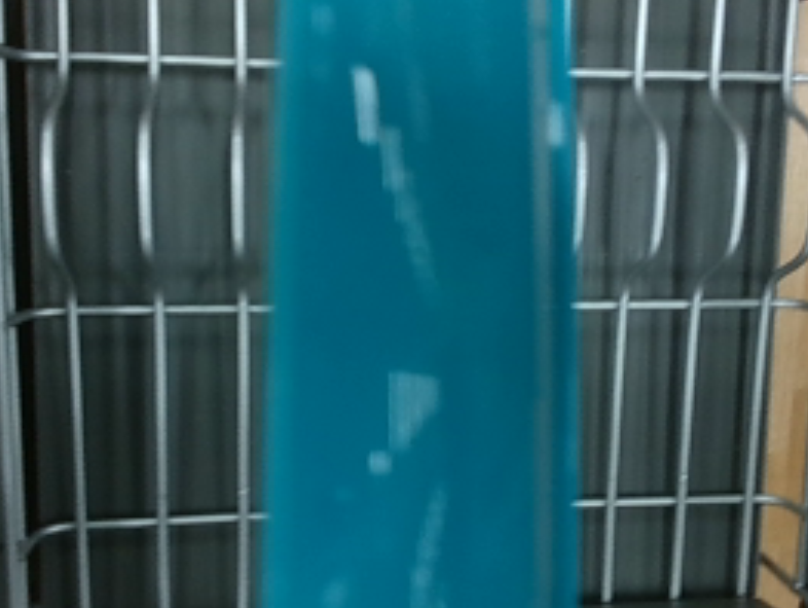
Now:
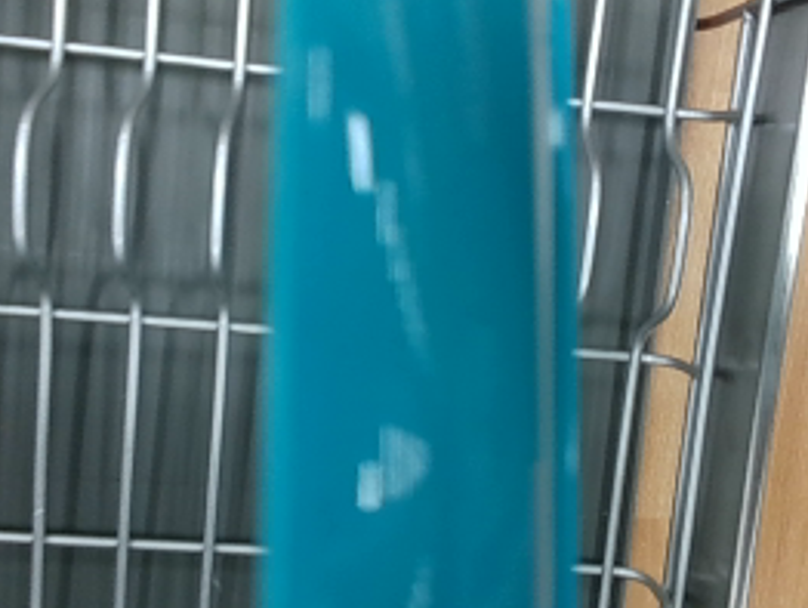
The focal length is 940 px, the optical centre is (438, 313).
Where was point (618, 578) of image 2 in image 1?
[758, 505]
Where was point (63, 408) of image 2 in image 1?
[246, 394]
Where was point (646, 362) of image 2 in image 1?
[775, 307]
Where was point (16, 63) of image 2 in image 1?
[184, 77]
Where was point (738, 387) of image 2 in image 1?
out of view
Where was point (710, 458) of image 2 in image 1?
out of view
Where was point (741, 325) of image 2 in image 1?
out of view
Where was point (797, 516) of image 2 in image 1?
out of view
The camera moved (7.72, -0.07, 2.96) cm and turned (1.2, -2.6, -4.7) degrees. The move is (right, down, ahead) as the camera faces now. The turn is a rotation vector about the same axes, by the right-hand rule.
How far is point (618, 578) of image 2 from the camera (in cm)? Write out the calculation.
Same point in image 1: (758, 505)
Lens distortion: small
Corrected for the turn = (758, 505) rotated by (-1.2, 2.6, 4.7) degrees = (790, 557)
Disparity in x = 790 - 618 = 172 px
Pixels from centre = 790 - 438 = 352 px
Depth = (focal length * move right - pixels from centre * move ahead) / disparity = (940 * 7.72 - 352 * 2.96) / 172 = (7256.8 - 1041.92) / 172 = 6214.88 / 172 = 36.1 cm
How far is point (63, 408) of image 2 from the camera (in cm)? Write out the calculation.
Same point in image 1: (246, 394)
Lens distortion: small
Corrected for the turn = (246, 394) rotated by (-1.2, 2.6, 4.7) degrees = (283, 399)
Disparity in x = 283 - 63 = 220 px
Pixels from centre = 283 - 438 = -155 px
Depth = (focal length * move right - pixels from centre * move ahead) / disparity = (940 * 7.72 - (-155) * 2.96) / 220 = (7256.8 - (-458.8)) / 220 = 7715.6 / 220 = 35.1 cm
